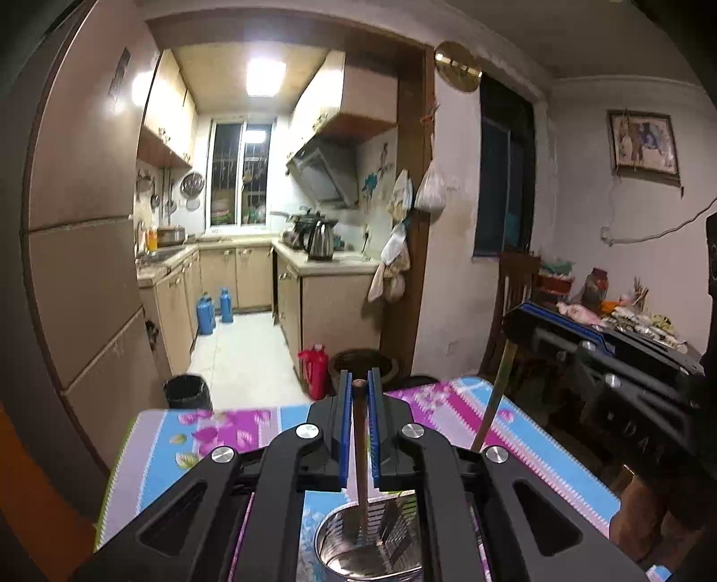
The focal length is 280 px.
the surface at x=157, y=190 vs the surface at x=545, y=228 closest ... The surface at x=545, y=228
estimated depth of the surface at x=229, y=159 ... 2.69 m
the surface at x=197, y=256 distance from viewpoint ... 2.40 m
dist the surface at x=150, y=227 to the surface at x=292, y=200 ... 1.66 m
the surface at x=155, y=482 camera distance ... 0.26 m
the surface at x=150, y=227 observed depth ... 2.02 m
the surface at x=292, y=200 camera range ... 3.05 m
